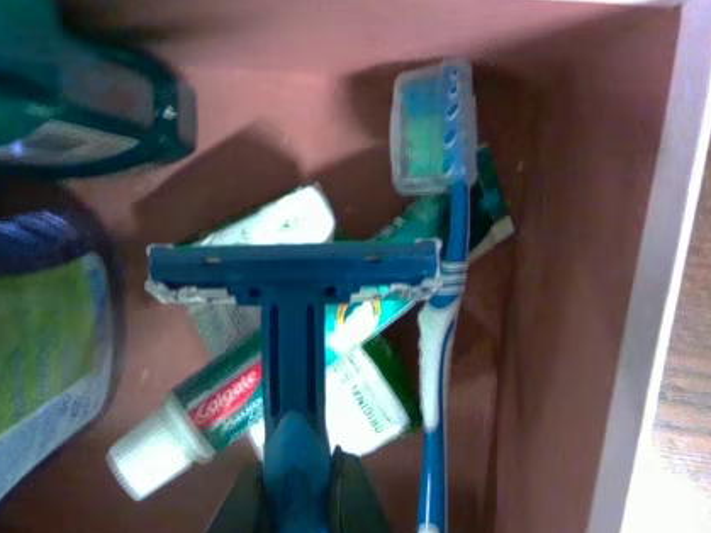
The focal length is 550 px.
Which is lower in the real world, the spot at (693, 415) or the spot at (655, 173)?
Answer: It's the spot at (693, 415).
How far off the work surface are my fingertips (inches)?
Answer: I'd estimate 4.3 inches.
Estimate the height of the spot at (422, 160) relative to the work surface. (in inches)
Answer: It's 1.2 inches up.
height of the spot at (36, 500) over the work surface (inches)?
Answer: It's 0.0 inches up.
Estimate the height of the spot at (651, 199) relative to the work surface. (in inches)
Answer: Its height is 3.4 inches.
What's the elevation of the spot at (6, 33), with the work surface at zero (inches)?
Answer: It's 4.6 inches up.
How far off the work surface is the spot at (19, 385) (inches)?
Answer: Its height is 2.9 inches.
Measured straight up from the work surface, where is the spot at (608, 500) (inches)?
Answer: It's 3.4 inches up.
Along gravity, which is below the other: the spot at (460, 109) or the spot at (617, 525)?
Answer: The spot at (460, 109) is lower.
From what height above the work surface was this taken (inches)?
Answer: It's 7.8 inches up.
